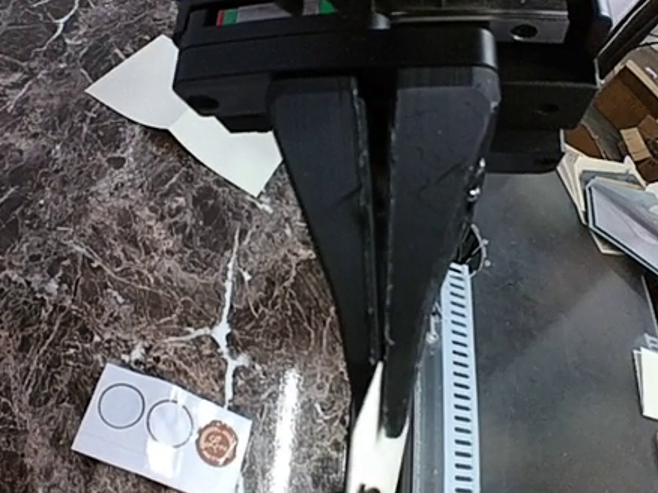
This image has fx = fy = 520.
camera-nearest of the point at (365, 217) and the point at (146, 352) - the point at (365, 217)
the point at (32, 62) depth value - 0.44m
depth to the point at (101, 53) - 0.49m
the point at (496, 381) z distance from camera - 0.47m
